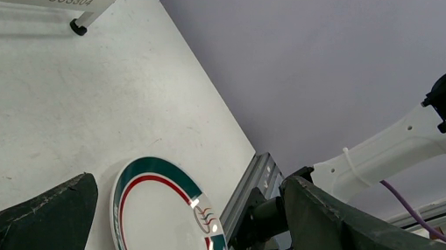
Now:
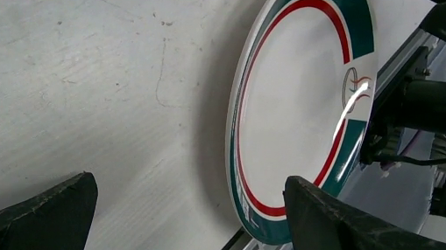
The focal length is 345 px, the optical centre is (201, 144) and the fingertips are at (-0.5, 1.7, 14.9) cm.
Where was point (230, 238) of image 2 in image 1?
out of view
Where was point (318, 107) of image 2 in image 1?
[183, 234]
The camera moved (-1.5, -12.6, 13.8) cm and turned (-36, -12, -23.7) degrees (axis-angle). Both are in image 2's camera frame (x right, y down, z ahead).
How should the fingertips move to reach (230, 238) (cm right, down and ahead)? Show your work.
Match in image 1: out of view, so can't triangulate
Depth by eye ~ 24.8 cm
Right of the camera = (x - centre x) * depth / focal length = (230 - 201) * 24.8 / 345 = 2.1 cm
Down from the camera = (y - centre y) * depth / focal length = (238 - 144) * 24.8 / 345 = 6.8 cm
From the fingertips = (right, down, depth) - fingertips = (2.1, 6.8, 24.8) - (-0.5, 1.7, 14.9) = (2.6, 5.1, 9.9) cm
Between the fingers? no
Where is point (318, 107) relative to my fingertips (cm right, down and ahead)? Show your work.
Match in image 1: (183, 234)
Lens distortion: small
With the camera's turn undone = (183, 234) rotated by (36, 12, 23.7) degrees = (268, 15)
Disparity in y = 15 - 107 = -92 px
Pixels from centre = 15 - 144 = -129 px
Depth = (focal length * move down - pixels from centre * move ahead) / disparity = (345 * (-12.6) - (-129) * 13.8) / (-92) = (-4347 - (-1780.2)) / (-92) = -2566.8 / (-92) = 27.9 cm
Right of the camera = (x - centre x) * depth / focal length = (318 - 201) * 27.9 / 345 = 9.5 cm
Down from the camera = (y - centre y) * depth / focal length = (107 - 144) * 27.9 / 345 = -3.0 cm
From the fingertips = (right, down, depth) - fingertips = (9.5, -3.0, 27.9) - (-0.5, 1.7, 14.9) = (10.0, -4.7, 13.0) cm
Between the fingers? no
